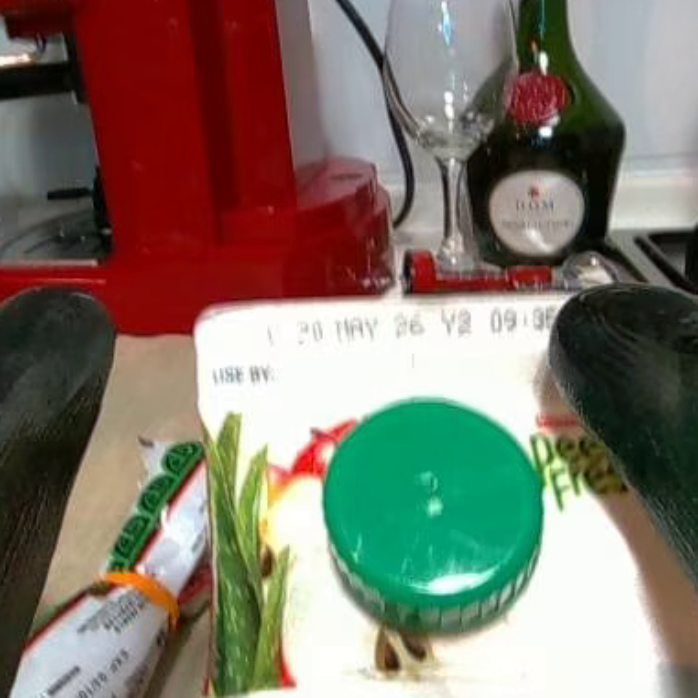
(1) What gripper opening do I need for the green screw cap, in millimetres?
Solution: 26 mm
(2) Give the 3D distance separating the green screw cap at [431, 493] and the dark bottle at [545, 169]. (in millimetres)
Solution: 370 mm
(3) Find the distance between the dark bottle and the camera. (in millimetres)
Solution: 427 mm
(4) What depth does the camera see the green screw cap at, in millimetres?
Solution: 92 mm
